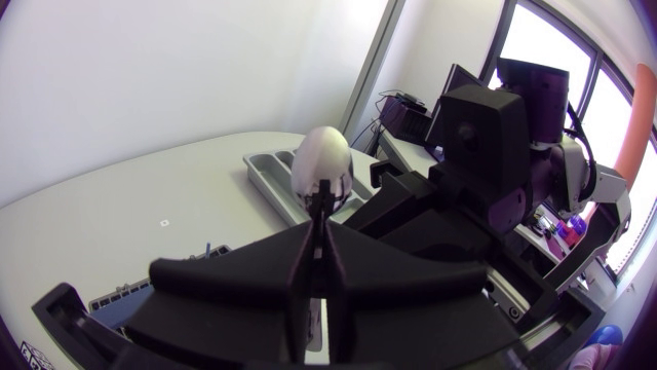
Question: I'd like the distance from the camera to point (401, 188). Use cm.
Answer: 12 cm

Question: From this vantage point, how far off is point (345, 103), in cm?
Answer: 131 cm

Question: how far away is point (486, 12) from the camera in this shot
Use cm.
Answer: 130 cm

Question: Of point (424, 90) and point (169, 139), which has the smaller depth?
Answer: Point (169, 139)

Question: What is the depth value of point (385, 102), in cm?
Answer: 140 cm

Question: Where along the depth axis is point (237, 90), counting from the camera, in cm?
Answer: 70 cm

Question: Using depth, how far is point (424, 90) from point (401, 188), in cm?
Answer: 207 cm

